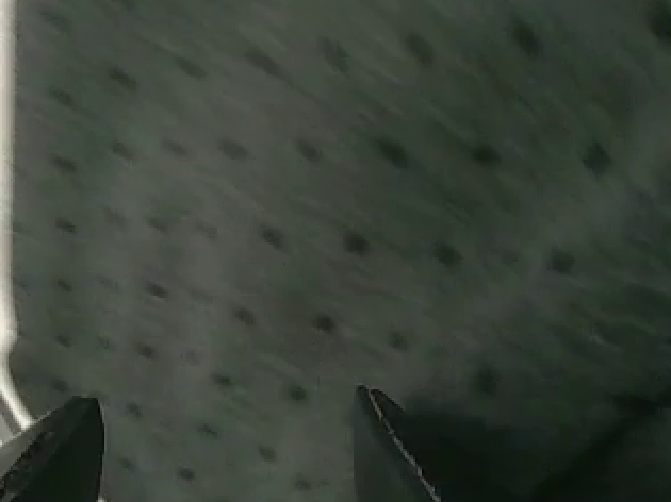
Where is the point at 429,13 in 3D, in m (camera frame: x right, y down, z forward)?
(0.014, -0.036, 0.131)

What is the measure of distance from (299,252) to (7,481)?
0.262 ft

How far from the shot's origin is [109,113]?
194 millimetres

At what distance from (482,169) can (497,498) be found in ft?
0.181

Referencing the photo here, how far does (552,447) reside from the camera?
127mm

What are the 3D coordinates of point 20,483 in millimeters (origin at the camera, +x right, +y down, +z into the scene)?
(-37, 28, 95)

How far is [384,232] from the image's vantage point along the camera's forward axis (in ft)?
0.486

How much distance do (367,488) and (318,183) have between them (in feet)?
0.190

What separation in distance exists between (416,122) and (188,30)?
5.7cm

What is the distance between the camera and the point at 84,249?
0.221 meters

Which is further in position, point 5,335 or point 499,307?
point 5,335

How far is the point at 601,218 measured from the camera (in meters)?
0.116

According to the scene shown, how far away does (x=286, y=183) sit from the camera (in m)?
0.161

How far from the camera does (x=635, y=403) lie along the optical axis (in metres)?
0.118

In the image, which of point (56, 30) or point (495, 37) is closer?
point (495, 37)

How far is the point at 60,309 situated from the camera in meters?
0.241

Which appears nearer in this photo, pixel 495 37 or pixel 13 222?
pixel 495 37
